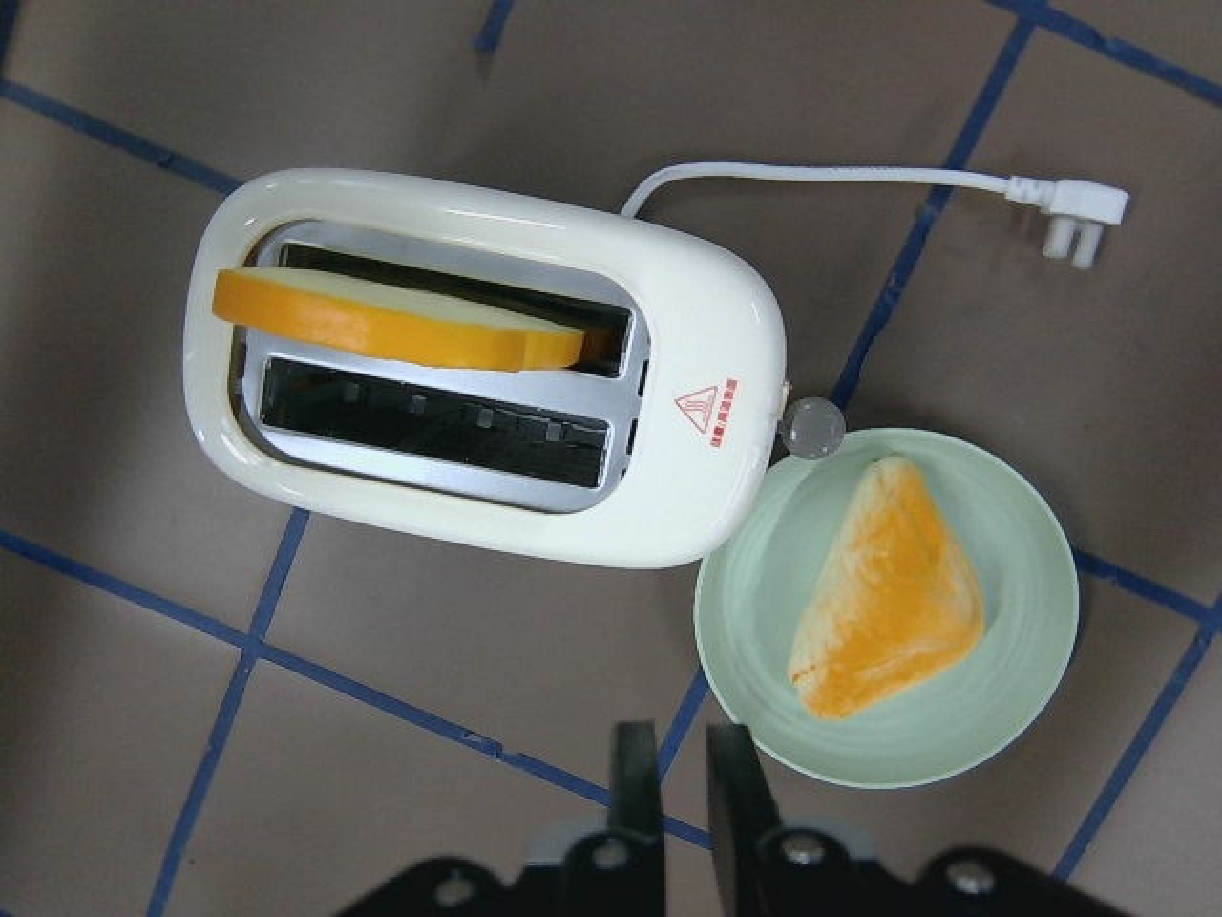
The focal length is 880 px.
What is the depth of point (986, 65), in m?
0.435
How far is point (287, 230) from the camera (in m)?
0.311
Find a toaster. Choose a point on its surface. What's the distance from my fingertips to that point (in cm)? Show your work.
Where the fingertips would meet: at (681, 784), depth ≈ 16.0 cm
Toaster: at (621, 457), depth ≈ 32.3 cm
Ahead = object depth - fingertip depth = 32.3 - 16.0 = 16.3 cm
Right of the fingertips ≈ -1.1 cm
Down from the fingertips ≈ -5.8 cm
Distance = √(ahead² + right² + down²) = √(16.3² + (-1.1)² + (-5.8)²) = 17.3 cm
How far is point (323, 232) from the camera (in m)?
0.312
